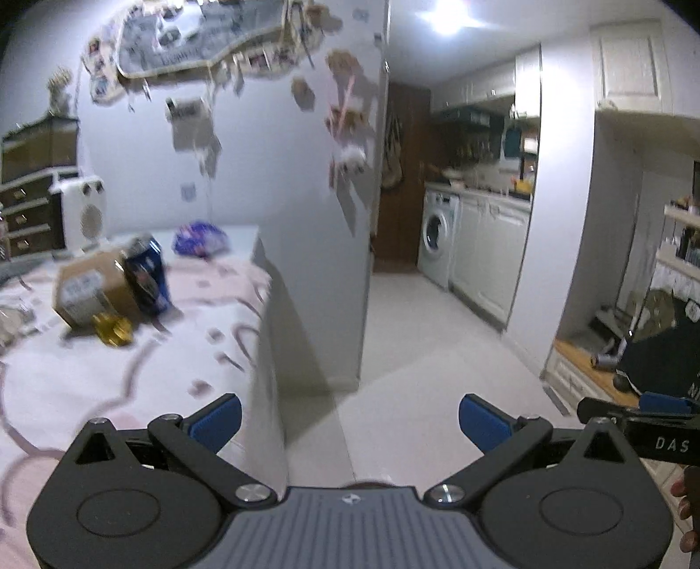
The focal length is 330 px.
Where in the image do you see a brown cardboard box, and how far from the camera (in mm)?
(93,287), 349 mm

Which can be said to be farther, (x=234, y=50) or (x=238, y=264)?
(x=234, y=50)

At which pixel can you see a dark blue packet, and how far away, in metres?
(148, 276), 0.390 metres

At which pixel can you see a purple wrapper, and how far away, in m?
(201, 239), 0.710 m

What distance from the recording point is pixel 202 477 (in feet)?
0.198

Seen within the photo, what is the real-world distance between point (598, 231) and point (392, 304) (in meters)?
1.566

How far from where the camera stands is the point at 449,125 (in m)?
2.961

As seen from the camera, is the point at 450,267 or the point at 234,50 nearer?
the point at 234,50

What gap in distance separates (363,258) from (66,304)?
1.046m

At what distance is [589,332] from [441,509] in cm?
199.3

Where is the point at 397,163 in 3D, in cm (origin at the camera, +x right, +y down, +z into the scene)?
(47.7, -125.4, 322.3)

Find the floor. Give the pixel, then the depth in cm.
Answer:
[439,351], 185.7 cm

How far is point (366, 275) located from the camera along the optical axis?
130.1 centimetres

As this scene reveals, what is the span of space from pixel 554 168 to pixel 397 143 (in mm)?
1940

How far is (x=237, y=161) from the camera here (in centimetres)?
106.0

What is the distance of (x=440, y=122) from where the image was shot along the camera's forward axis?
290.1cm

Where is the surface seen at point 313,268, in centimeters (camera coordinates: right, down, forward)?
(-13.7, -6.1, 124.6)

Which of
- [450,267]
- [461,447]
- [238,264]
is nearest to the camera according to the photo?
[238,264]

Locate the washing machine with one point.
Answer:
(437, 237)

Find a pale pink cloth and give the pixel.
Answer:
(130, 378)

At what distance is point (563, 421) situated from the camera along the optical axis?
1.256m

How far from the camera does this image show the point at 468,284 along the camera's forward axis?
250.3cm

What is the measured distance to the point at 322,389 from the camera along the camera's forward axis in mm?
1438
